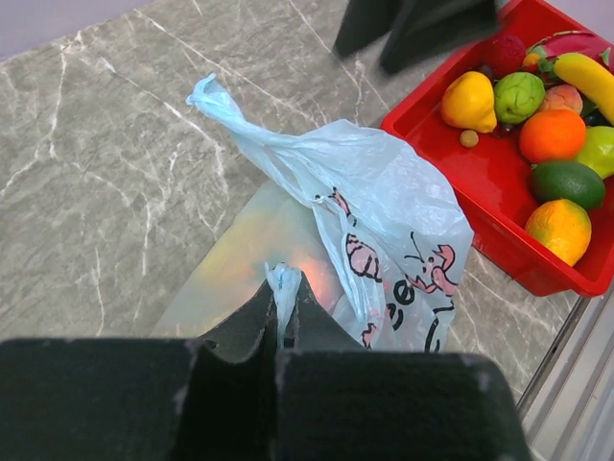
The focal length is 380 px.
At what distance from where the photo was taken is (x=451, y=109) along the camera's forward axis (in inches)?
19.81

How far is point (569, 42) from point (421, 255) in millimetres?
464

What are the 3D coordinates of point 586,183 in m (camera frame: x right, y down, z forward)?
(0.344, -0.060, 0.454)

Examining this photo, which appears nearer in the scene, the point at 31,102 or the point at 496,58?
the point at 31,102

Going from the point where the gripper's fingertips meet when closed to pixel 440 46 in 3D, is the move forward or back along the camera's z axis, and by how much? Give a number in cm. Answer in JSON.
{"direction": "forward", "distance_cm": 8.5}

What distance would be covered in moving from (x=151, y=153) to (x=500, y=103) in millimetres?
472

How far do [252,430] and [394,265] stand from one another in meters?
0.279

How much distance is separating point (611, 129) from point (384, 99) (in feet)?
1.010

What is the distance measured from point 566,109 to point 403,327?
0.423 meters

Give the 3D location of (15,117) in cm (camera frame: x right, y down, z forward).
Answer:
(-33.5, -13.3, 42.8)

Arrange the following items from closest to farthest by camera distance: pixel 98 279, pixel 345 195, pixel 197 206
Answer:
pixel 345 195
pixel 98 279
pixel 197 206

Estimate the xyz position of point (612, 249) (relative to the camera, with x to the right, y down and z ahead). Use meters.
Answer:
(0.333, 0.018, 0.403)

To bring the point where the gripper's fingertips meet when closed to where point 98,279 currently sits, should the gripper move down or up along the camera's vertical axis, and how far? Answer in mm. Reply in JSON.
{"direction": "down", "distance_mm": 29}

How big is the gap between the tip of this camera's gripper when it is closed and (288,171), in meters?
0.184

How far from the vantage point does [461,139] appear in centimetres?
51.9

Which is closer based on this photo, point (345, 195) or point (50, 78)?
point (345, 195)

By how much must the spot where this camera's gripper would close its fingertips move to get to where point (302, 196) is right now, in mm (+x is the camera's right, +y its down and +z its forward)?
(3, -49, 170)

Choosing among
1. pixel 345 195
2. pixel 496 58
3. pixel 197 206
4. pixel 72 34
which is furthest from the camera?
pixel 496 58

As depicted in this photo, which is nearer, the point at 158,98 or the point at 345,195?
the point at 345,195

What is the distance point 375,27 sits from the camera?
29.8cm

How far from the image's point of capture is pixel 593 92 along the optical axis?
522 mm

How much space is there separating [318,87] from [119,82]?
0.262 m

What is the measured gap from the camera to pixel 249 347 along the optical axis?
0.247 feet

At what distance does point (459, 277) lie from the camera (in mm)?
339

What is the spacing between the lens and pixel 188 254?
0.397m

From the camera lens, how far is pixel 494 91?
533 mm

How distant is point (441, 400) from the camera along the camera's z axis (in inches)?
1.21
